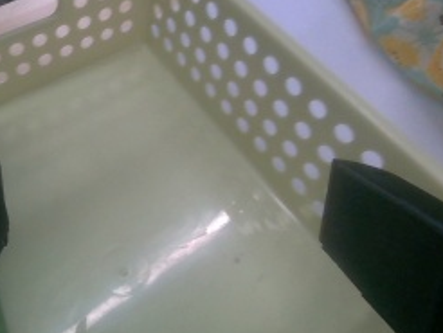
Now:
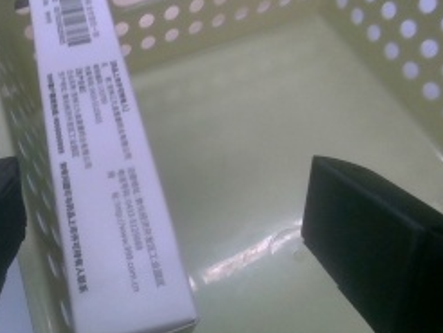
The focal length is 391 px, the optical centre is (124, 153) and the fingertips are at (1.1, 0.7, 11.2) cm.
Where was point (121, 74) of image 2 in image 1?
out of view
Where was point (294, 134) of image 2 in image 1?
[124, 159]
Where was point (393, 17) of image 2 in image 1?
[189, 45]
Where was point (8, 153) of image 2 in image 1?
out of view
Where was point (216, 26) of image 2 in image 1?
[45, 64]
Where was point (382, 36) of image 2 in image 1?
[187, 62]
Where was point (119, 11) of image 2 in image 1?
out of view
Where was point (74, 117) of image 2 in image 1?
out of view
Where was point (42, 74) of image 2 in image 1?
out of view
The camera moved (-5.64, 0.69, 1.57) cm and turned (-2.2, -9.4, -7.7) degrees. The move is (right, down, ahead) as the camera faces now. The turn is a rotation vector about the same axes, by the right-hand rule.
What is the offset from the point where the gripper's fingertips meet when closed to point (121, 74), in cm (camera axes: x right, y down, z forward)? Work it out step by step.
Same point in image 1: out of view, so can't triangulate
Depth: about 12.6 cm
Right of the camera = (x - centre x) * depth / focal length = (121 - 124) * 12.6 / 391 = -0.1 cm
Down from the camera = (y - centre y) * depth / focal length = (74 - 153) * 12.6 / 391 = -2.5 cm
From the fingertips = (right, down, depth) - fingertips = (-0.1, -2.5, 12.6) - (1.1, 0.7, 11.2) = (-1.2, -3.2, 1.4) cm
Between the fingers? no
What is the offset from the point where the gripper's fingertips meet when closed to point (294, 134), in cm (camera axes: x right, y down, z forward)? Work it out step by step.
Same point in image 1: (124, 159)
Lens distortion: small
Corrected for the turn = (124, 159) rotated by (2.2, 9.4, 7.7) degrees = (189, 148)
Parallax in x = 189 - 294 = -105 px
Pixels from centre = 189 - 124 = 65 px
Depth = (focal length * move right - pixels from centre * move ahead) / parallax = (391 * (-5.64) - 65 * 1.57) / (-105) = (-2205.24 - 102.05) / (-105) = -2307.29 / (-105) = 22.0 cm
Right of the camera = (x - centre x) * depth / focal length = (294 - 124) * 22.0 / 391 = 9.6 cm
Down from the camera = (y - centre y) * depth / focal length = (134 - 153) * 22.0 / 391 = -1.1 cm
From the fingertips = (right, down, depth) - fingertips = (9.6, -1.1, 22.0) - (1.1, 0.7, 11.2) = (8.5, -1.8, 10.8) cm
Between the fingers? no
